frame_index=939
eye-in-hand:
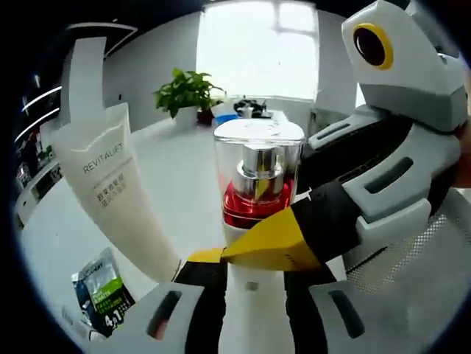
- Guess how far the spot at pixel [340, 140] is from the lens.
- 84 mm
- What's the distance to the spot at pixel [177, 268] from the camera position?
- 128 mm
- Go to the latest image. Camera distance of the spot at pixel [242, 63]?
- 1726 mm
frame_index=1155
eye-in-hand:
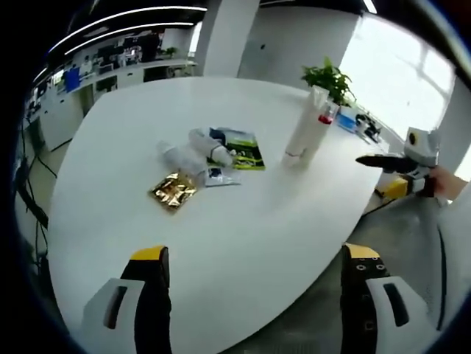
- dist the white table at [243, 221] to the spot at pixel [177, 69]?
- 4054 mm
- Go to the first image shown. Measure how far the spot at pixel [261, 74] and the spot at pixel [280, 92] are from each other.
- 391 mm
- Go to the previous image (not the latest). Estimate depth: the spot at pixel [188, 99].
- 646 mm
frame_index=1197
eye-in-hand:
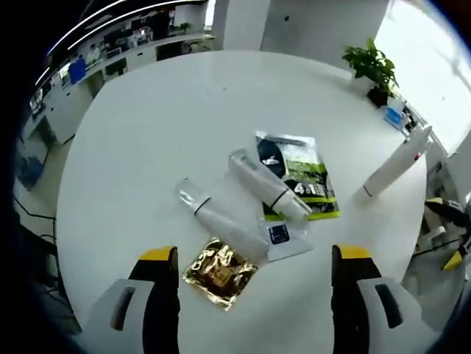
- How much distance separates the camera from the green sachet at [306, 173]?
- 235 mm
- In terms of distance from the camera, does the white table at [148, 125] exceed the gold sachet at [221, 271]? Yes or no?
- yes
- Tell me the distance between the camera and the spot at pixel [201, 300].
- 129 mm
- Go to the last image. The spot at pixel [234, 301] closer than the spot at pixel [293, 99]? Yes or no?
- yes
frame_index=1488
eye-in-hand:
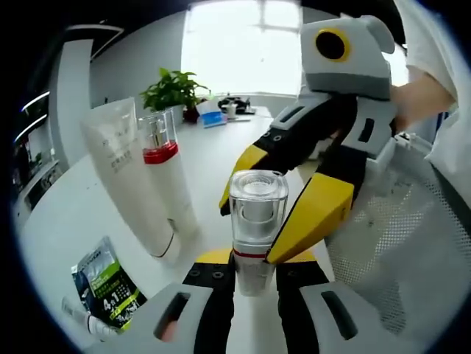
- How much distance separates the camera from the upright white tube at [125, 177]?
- 90 mm
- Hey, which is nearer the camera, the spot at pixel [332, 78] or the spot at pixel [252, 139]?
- the spot at pixel [332, 78]
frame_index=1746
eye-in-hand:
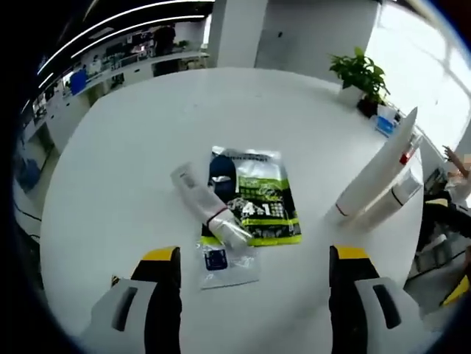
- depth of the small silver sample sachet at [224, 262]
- 147 mm
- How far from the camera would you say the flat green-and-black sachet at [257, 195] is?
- 206 mm
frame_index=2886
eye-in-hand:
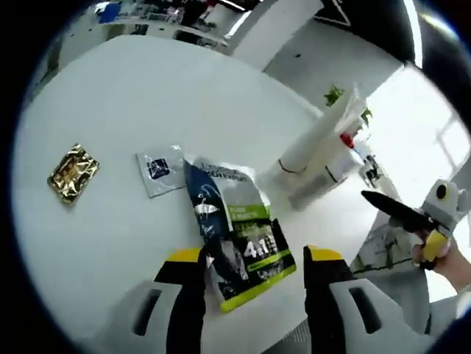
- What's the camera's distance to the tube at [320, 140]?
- 181 mm
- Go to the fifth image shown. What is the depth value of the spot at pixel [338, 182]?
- 252 mm
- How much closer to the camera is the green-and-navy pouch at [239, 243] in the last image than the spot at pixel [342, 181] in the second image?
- 230 mm
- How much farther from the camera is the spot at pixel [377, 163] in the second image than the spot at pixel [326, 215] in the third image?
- 48 mm
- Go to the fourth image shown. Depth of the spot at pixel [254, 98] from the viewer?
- 1971 mm
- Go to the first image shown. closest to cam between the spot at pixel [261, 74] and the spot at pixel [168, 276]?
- the spot at pixel [168, 276]
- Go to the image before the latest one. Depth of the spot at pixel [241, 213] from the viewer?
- 186 mm
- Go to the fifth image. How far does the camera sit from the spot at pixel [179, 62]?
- 2062 mm
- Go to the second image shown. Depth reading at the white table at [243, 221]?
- 227 mm
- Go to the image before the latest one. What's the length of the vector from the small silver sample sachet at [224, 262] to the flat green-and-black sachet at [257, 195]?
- 96 mm
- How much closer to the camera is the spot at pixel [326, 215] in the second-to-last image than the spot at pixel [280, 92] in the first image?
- 1731 mm
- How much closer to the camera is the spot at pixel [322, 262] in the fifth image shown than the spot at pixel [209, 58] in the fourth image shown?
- 1500 mm
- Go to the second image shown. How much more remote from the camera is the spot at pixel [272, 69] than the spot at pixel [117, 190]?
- 2278 mm
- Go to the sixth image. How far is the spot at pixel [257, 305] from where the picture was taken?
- 121 mm
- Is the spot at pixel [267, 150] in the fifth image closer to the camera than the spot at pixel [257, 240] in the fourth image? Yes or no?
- no
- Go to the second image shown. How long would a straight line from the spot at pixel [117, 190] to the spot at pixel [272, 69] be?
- 3244 mm
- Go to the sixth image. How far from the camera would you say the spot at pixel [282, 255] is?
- 166 mm
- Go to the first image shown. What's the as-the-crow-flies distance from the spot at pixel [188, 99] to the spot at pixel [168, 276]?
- 759 mm
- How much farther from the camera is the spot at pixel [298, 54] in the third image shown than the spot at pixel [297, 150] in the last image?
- 1845 mm
